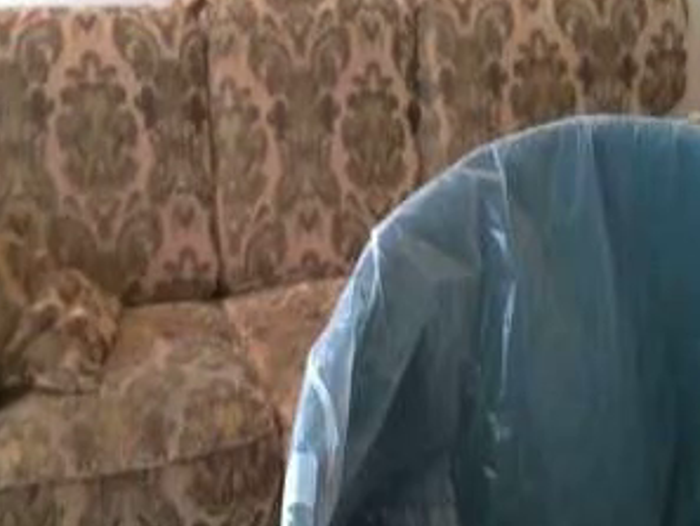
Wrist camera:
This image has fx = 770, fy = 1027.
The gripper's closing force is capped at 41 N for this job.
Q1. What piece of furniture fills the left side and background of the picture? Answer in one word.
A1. Sofa

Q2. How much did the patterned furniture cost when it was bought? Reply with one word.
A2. Unknown

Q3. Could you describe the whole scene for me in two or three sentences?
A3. A large, rounded blue-grey object with a shiny, wrinkled, plastic-like covering fills the lower right of the view. Behind it is a sofa upholstered in an ornate brown and pinkish-tan pattern, with a bunched-up piece of similar-coloured fabric or a cushion at the far left.

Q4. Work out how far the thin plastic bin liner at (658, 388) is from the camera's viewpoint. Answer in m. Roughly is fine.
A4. approximately 0.26 m

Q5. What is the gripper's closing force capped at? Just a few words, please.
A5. 41 N

